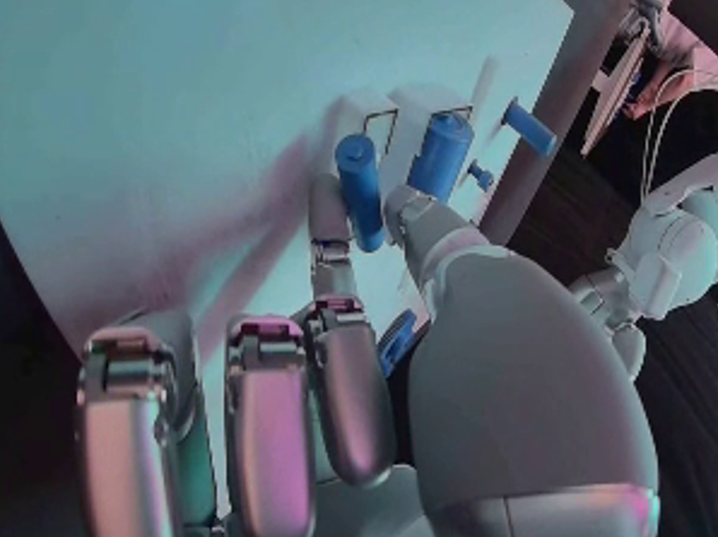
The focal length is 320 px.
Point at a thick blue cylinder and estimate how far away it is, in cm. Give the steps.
Location: (434, 169)
Opposite edges: (421, 147), (462, 163)
Size in the image = √((462 − 421)² + (163 − 147)²) = 44 px
True size ≈ 2.1 cm
Distance = focal length × true size / size in the image = 320 × 2.1 / 44 = 15.3 cm
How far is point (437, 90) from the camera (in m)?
0.150
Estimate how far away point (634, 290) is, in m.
0.304
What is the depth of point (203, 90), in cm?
7.4
